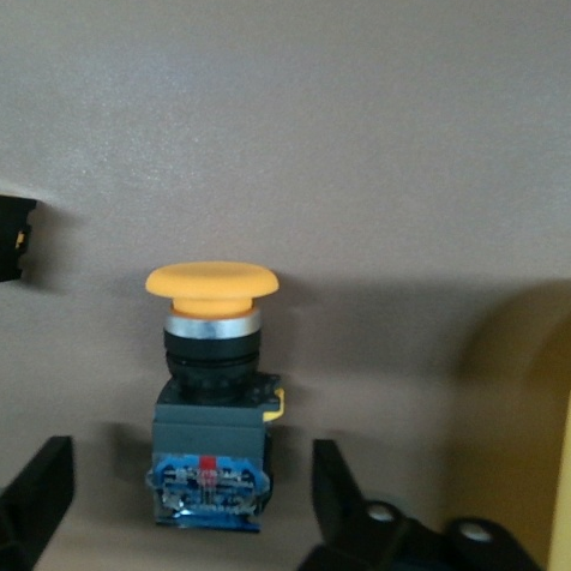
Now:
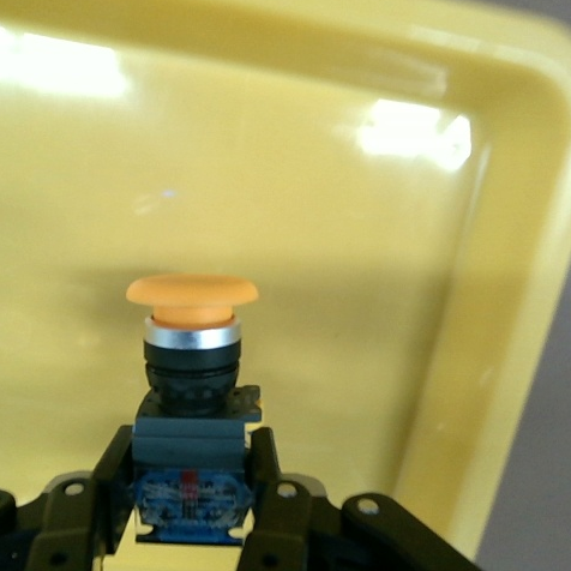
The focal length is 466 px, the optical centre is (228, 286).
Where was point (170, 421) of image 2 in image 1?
moved
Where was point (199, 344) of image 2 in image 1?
moved
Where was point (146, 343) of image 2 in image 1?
moved
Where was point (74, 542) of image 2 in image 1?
on the gripper
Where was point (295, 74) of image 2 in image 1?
out of view
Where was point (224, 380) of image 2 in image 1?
moved
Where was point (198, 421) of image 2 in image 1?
moved
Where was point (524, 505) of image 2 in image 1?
out of view
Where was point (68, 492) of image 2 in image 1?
on the gripper
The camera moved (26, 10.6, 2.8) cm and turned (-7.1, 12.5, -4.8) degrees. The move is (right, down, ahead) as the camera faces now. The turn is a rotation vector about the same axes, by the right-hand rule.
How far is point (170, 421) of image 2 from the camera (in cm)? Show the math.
In image 1: it moved, so can't triangulate
Depth by eye ≈ 13.3 cm
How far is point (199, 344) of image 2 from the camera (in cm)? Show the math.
In image 1: it moved, so can't triangulate
Depth by eye ≈ 13.3 cm
